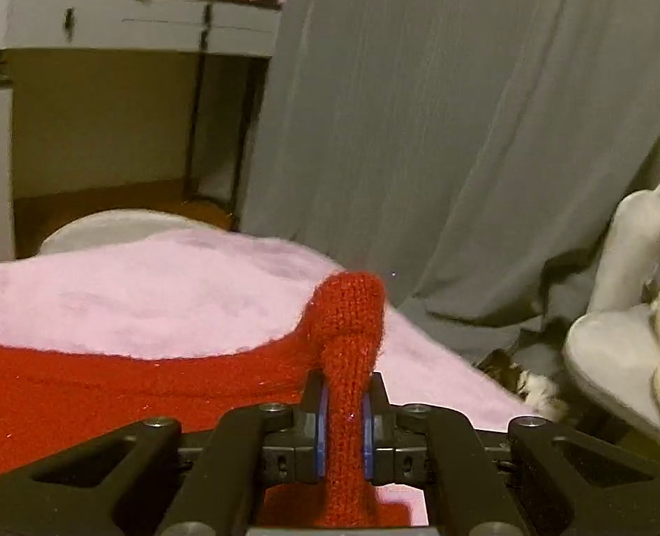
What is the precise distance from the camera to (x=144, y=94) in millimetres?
1649

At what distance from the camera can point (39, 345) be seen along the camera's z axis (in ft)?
1.012

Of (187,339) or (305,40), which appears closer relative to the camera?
(187,339)

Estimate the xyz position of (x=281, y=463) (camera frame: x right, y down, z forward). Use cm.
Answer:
(-0.9, 3.7, 9.3)

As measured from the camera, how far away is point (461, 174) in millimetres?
1079

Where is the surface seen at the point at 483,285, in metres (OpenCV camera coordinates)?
(0.325, 0.038, 1.074)

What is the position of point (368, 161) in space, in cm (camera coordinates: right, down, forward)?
(9.3, -26.0, 125.9)

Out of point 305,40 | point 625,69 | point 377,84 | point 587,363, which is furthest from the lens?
point 305,40

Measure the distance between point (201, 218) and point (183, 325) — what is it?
58.56 inches

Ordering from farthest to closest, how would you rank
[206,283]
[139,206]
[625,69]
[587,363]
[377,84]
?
[139,206] > [377,84] > [625,69] > [587,363] > [206,283]

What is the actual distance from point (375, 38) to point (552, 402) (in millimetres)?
926

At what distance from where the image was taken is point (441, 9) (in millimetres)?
1025

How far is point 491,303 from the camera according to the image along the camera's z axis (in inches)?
41.63

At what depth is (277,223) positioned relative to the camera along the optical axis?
5.113 feet

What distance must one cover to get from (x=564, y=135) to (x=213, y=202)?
1.337m

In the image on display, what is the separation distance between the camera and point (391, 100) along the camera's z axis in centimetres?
117.9

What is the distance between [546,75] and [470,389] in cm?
74.7

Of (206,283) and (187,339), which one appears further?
(206,283)

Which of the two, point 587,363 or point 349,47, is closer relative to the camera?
point 587,363

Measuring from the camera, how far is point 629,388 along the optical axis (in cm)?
57.2

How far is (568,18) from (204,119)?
1.338 meters

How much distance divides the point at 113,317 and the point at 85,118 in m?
1.450

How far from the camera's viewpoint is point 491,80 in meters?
0.986
